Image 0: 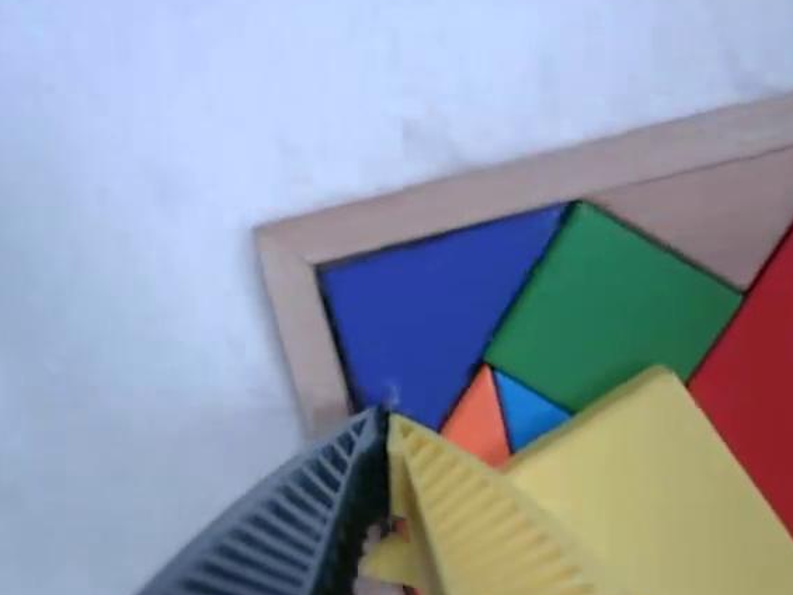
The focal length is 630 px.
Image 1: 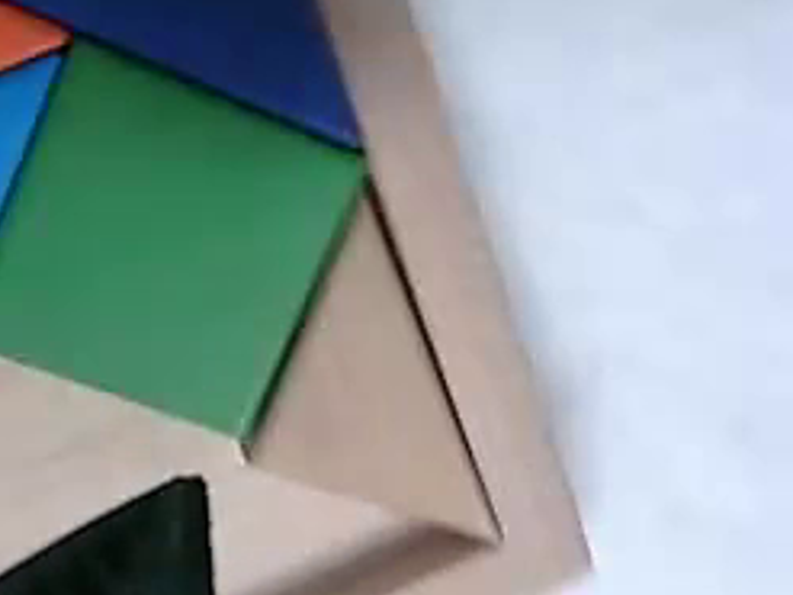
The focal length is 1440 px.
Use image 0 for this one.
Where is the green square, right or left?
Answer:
right
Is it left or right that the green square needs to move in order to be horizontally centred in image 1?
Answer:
right
